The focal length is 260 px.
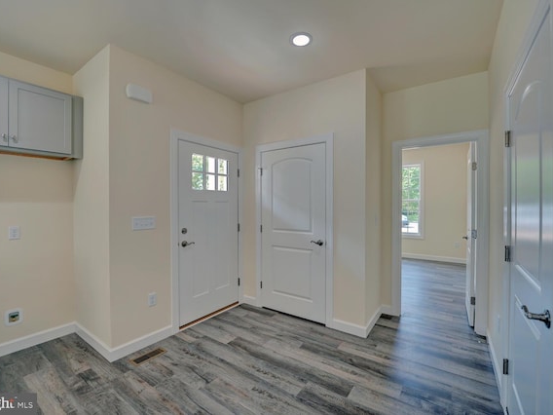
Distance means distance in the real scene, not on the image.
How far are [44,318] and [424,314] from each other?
4135 millimetres

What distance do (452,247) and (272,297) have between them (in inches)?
190

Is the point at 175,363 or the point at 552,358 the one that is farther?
the point at 175,363

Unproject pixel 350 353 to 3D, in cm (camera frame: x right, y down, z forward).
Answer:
(67, 132, 235)

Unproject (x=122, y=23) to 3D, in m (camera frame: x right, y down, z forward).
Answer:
(-1.17, -1.40, 2.00)

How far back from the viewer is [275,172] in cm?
324

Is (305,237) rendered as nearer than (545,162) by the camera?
No

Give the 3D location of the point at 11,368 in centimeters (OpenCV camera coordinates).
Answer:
(-216, 131, 216)

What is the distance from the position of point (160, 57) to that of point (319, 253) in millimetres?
2525

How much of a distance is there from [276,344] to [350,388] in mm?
831

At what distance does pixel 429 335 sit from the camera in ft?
8.65

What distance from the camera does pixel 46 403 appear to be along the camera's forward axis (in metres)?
1.78

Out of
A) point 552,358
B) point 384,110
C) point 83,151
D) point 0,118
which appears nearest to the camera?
point 552,358

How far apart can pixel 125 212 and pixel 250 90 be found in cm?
194

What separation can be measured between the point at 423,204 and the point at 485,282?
4088 millimetres

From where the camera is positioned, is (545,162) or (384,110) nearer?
(545,162)

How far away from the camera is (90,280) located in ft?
8.25

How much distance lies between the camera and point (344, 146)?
2.74m

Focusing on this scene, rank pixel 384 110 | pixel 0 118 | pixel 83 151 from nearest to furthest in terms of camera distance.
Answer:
pixel 0 118 < pixel 83 151 < pixel 384 110

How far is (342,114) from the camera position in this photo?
2.75 meters

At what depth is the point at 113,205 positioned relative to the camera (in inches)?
88.8

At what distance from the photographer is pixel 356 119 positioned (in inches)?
105

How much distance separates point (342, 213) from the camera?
276cm
